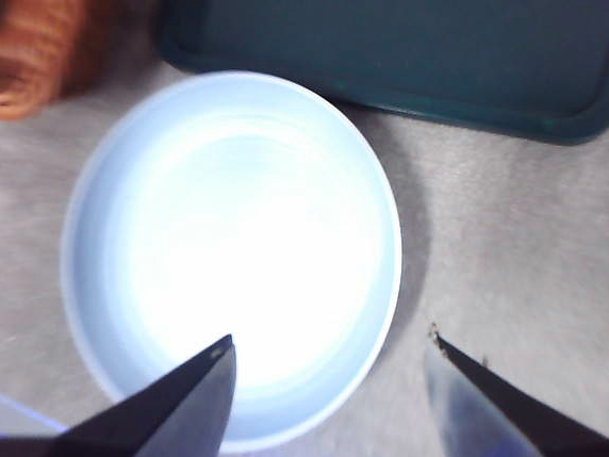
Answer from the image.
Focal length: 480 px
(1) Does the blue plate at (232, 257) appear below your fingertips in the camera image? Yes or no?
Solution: No.
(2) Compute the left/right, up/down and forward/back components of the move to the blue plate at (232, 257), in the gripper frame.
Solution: Left 5.9 centimeters, then down 3.2 centimeters, then forward 15.9 centimeters.
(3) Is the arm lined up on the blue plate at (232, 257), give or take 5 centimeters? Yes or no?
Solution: No.
